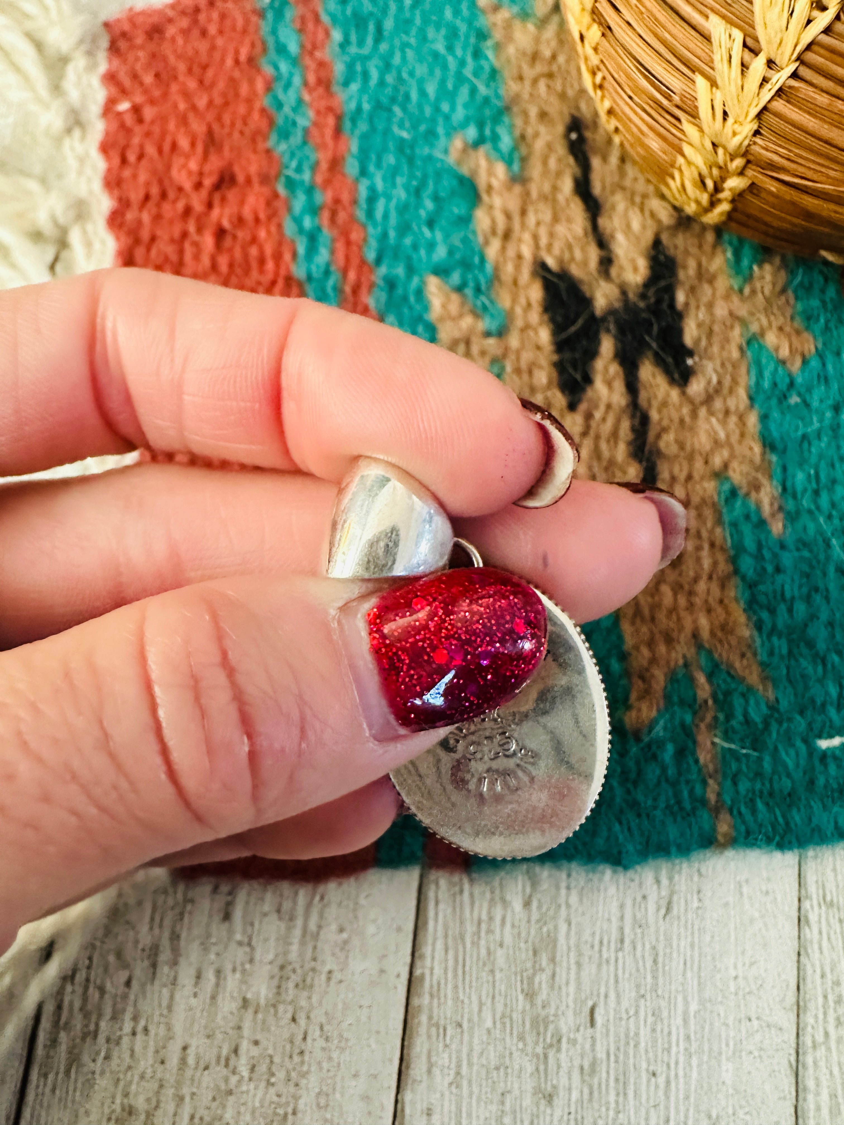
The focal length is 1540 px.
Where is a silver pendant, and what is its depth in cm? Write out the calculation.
Position in the image: (505, 745)
Endpoints: (364, 458), (559, 843)
Size in the image = √((559 - 364)² + (843 - 458)²) = 432 px
True size ≈ 3.5 cm
Depth = focal length × true size / size in the image = 1540 × 3.5 / 432 = 12.5 cm
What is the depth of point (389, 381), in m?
0.121
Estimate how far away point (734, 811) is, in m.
0.139
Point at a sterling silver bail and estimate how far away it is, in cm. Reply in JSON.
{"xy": [386, 525], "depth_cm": 11.5}
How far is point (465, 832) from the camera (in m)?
0.127
